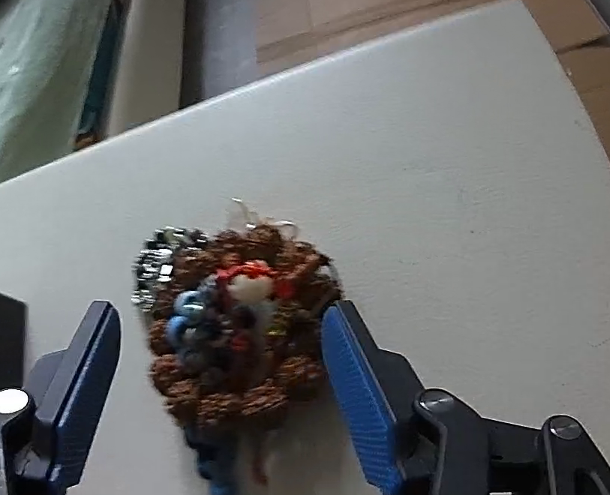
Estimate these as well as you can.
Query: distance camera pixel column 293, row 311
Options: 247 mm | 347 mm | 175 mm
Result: 175 mm
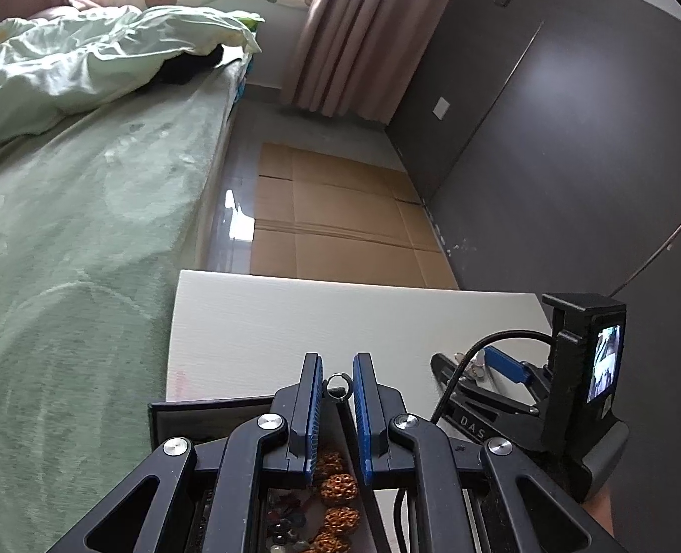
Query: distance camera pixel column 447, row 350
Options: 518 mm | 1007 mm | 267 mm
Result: 267 mm
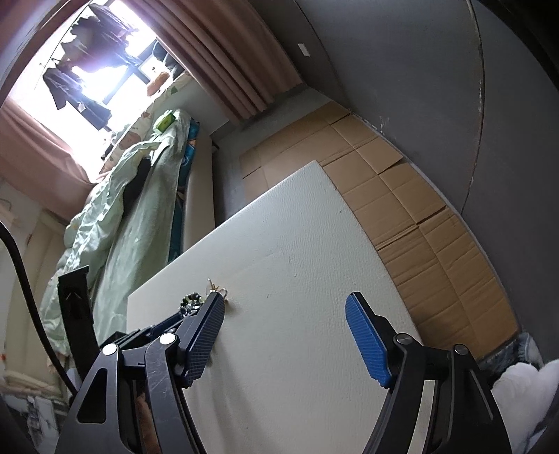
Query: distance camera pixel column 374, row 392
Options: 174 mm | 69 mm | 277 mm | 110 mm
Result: 110 mm
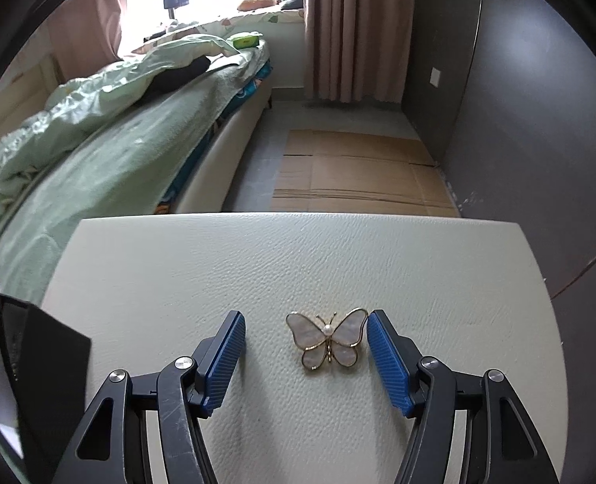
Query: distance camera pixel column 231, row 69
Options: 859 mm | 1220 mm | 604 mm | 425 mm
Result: 604 mm
